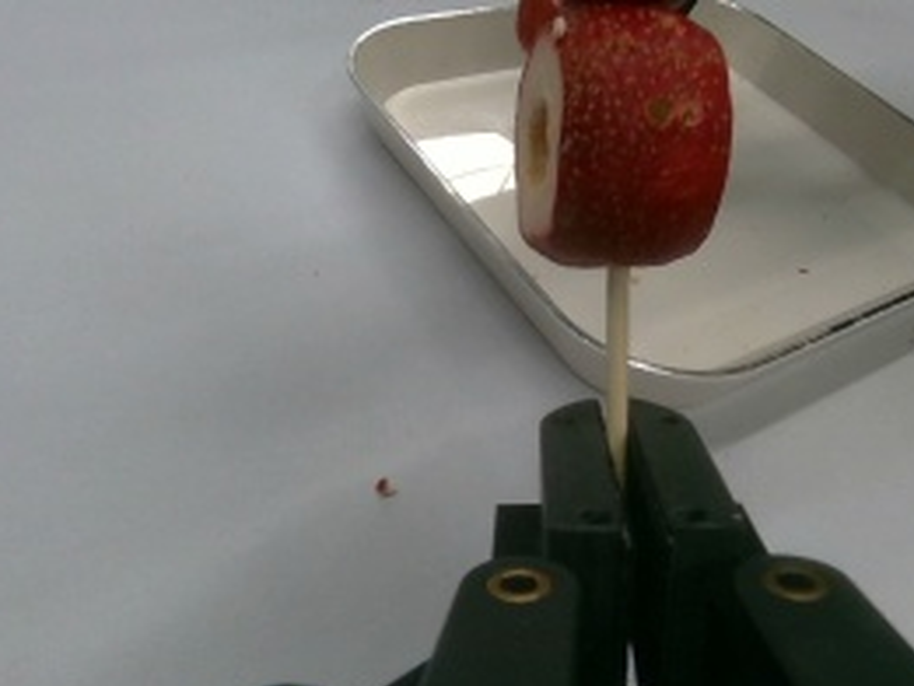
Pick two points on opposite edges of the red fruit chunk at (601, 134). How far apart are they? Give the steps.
True size ≈ 2.5 cm
Endpoints: (516, 134), (730, 134)
Size in pixels = 730 - 516 = 214 px
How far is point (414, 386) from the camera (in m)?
0.160
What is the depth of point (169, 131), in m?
0.202
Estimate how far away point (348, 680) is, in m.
0.121
